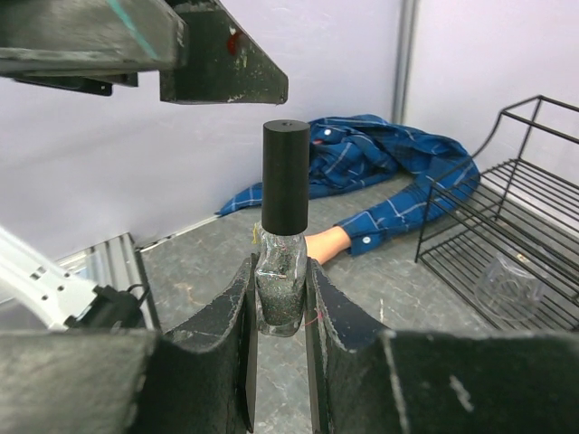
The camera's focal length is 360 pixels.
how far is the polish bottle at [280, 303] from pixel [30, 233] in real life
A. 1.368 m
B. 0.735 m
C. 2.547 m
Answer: B. 0.735 m
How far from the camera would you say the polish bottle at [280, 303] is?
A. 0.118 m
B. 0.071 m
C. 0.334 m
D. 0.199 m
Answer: A. 0.118 m
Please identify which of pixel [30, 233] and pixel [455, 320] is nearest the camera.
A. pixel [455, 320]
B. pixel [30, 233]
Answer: A. pixel [455, 320]
